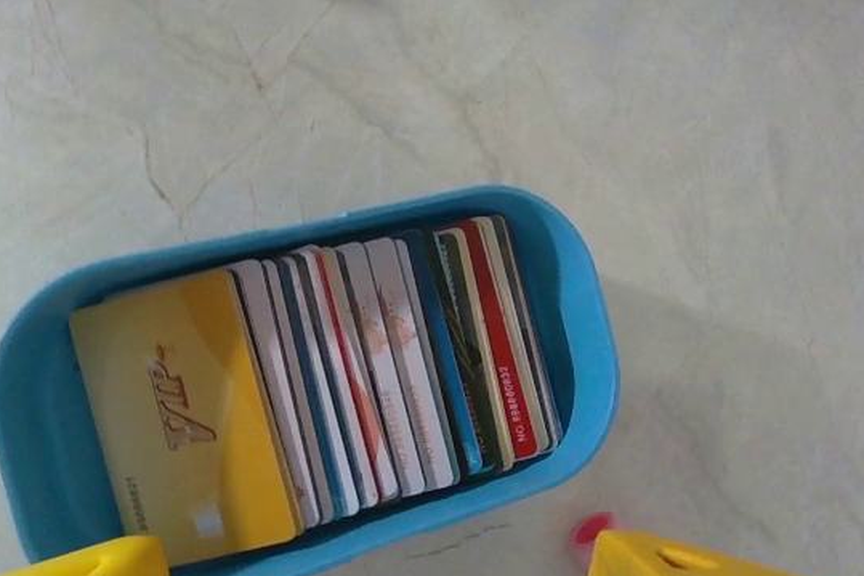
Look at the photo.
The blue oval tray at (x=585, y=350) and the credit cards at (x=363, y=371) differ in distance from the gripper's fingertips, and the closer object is the credit cards.
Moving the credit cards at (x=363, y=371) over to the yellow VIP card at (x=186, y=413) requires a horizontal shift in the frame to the left.
